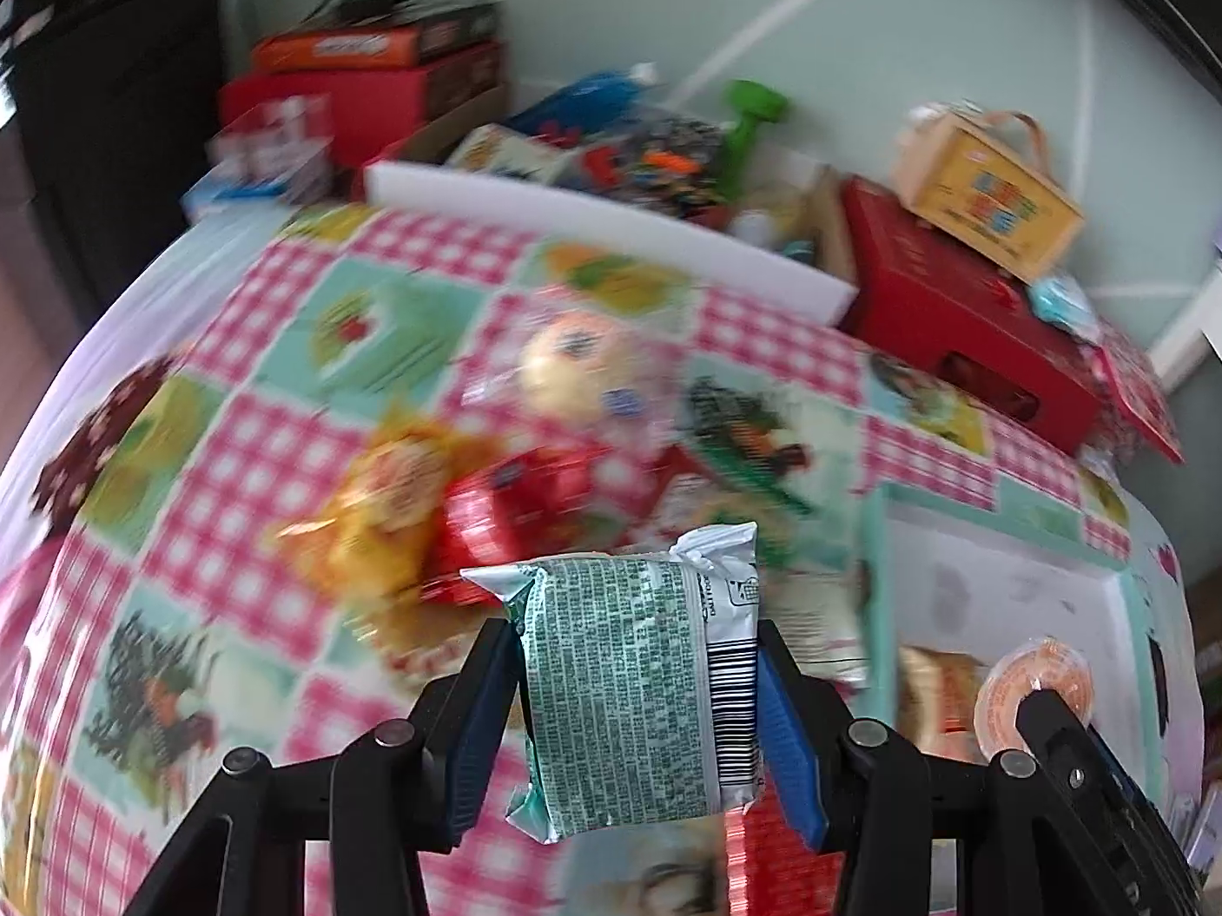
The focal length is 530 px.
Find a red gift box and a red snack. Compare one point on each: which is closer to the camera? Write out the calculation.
Red gift box: pixel (933, 305), depth ≈ 40.7 cm
Red snack: pixel (508, 512), depth ≈ 19.9 cm
Compare the depths: 19.9 < 40.7
Closer to the camera: red snack
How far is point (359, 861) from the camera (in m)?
0.048
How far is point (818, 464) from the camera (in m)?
0.311
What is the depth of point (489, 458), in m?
0.227
